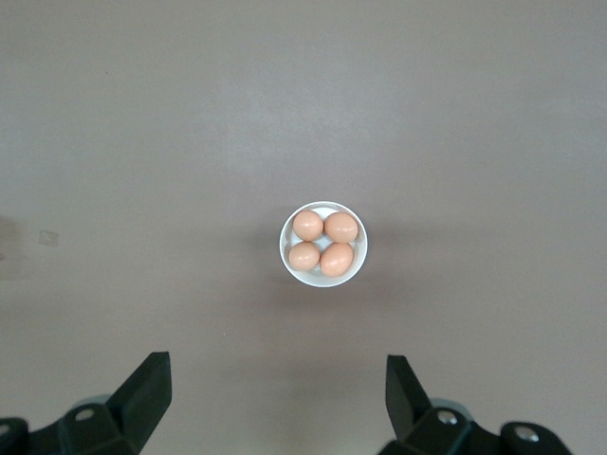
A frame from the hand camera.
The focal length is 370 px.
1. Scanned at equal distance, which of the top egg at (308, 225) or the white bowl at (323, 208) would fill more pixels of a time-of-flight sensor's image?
the white bowl
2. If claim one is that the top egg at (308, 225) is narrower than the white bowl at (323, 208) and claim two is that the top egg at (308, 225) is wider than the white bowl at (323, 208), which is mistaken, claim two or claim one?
claim two
